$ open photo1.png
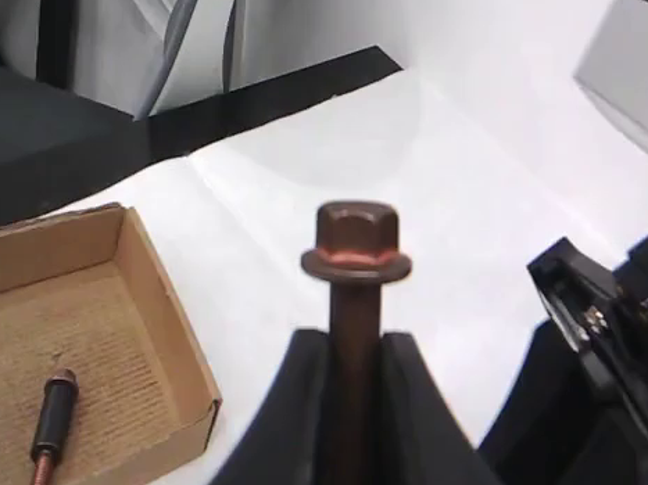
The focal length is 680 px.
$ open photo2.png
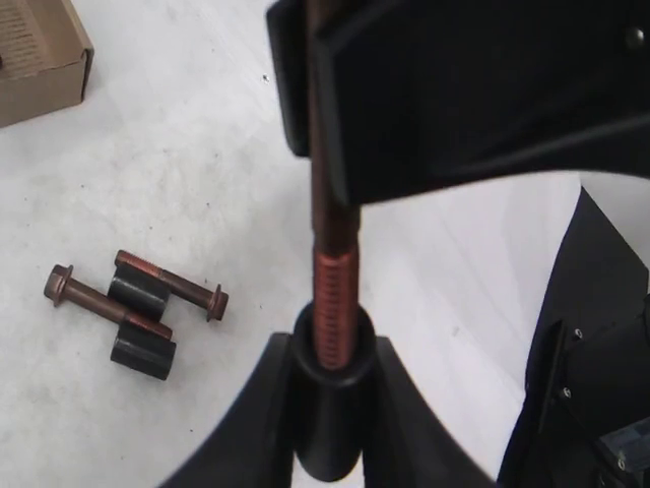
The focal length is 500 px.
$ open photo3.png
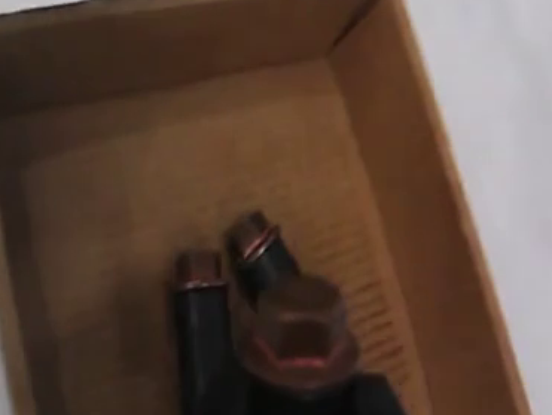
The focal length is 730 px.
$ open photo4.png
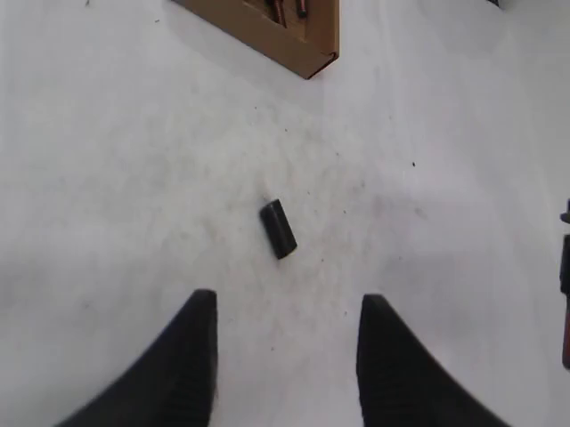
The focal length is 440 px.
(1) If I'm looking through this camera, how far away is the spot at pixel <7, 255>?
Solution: 0.207m.
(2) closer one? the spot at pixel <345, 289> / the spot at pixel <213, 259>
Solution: The spot at pixel <213, 259>.
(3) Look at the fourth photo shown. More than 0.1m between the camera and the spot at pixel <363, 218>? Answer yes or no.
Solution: Yes.
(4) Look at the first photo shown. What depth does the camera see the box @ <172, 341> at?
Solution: 0.390m.
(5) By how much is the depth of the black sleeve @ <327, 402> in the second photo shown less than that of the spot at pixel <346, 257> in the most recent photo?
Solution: 0.242m.
